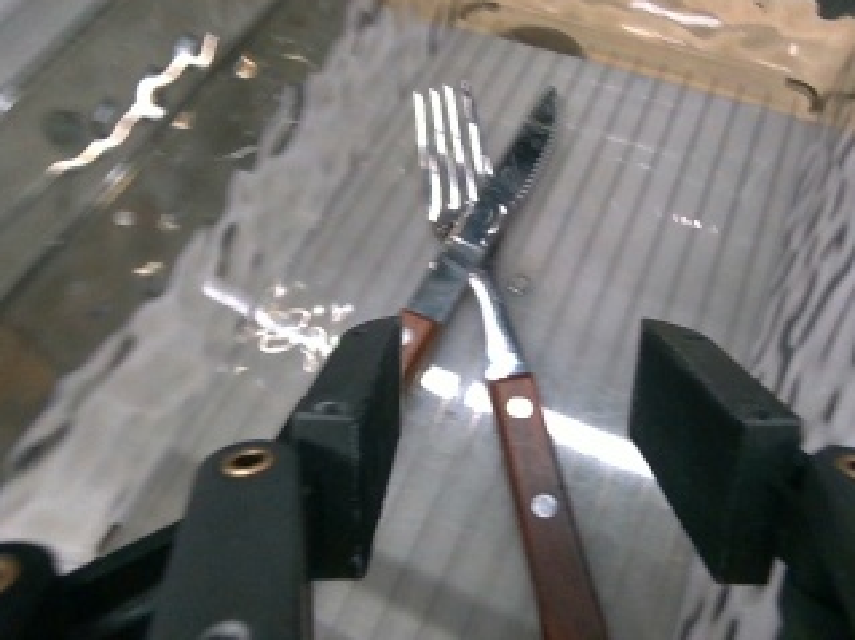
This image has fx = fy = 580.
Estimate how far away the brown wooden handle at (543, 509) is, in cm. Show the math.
True span ~ 1.4 cm
Opposite edges: (519, 515), (569, 504)
Apparent span = sqrt((569 - 519)**2 + (515 - 504)**2) = 51 px
Distance from the camera = focal length * true span / apparent span = 580 * 1.4 / 51 = 15.9 cm
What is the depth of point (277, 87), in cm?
21.6
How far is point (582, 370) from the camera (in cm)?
17.8
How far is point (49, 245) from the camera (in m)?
0.153
